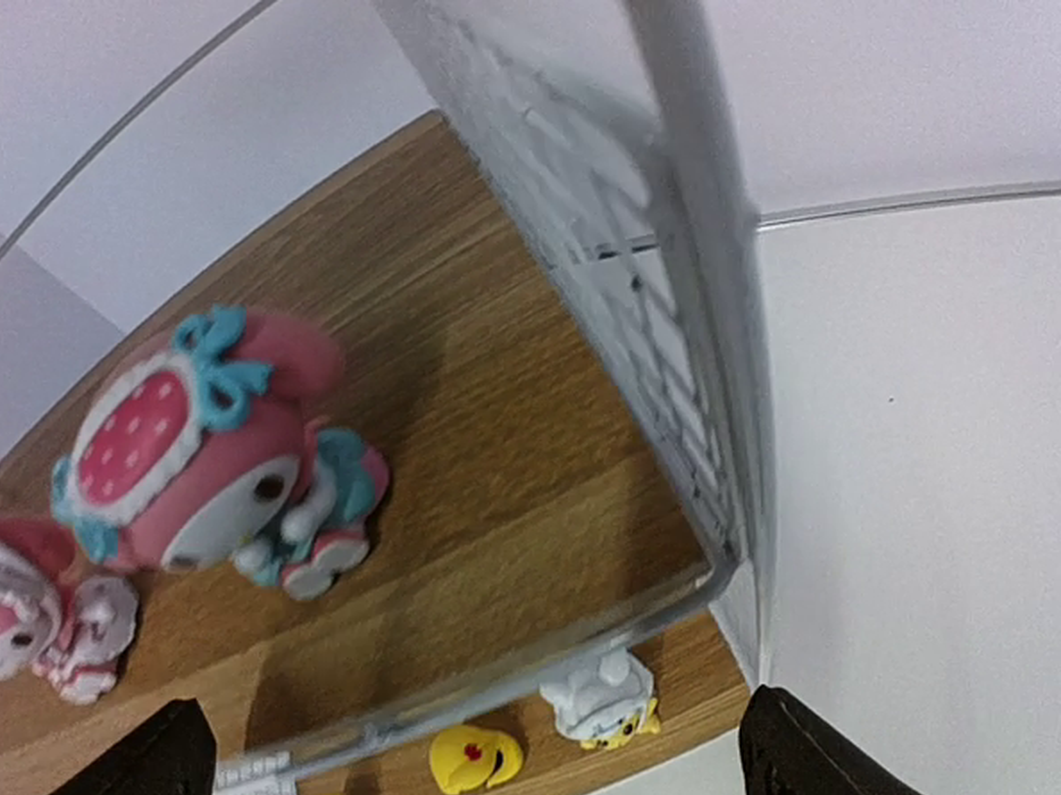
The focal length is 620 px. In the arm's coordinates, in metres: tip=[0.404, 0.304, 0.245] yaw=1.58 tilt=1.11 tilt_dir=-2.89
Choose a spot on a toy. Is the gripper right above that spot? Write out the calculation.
Toy: at (206, 463)
Going straight down, the gripper lands at: (681, 764)
Offset right in the picture ≈ -0.018 m
Offset up in the picture ≈ 0.033 m
Picture right, in the arm's axes = (cos(yaw), sin(yaw)) = (cos(1.58), sin(1.58)) = (-0.009, 1.000)
Picture up, in the arm's axes = (-sin(yaw), cos(yaw)) = (-1.000, -0.009)
Move = offset right × picture right + offset up × picture up = -0.018 × (-0.009, 1.000) + 0.033 × (-1.000, -0.009) = (-0.033, -0.018) m
Target = tip + move = (0.404, 0.304) + (-0.033, -0.018) = (0.371, 0.286) m
Length of the move = √((-0.033)² + (-0.018)²) = 0.038 m
Lined up (within 0.02 m)? 0.038 ≥ 0.02, so no
